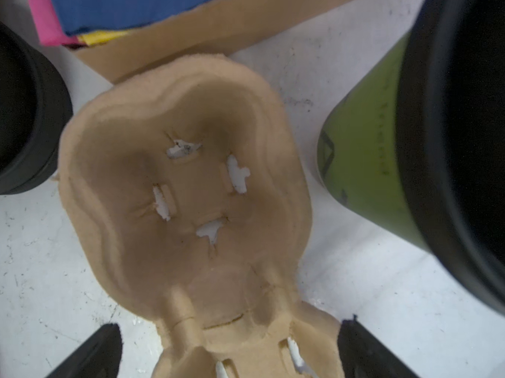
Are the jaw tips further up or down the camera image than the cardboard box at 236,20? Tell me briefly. In the camera image, the jaw tips appear further down.
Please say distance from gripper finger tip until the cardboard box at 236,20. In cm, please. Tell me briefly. Around 12.9 cm to the cardboard box at 236,20.
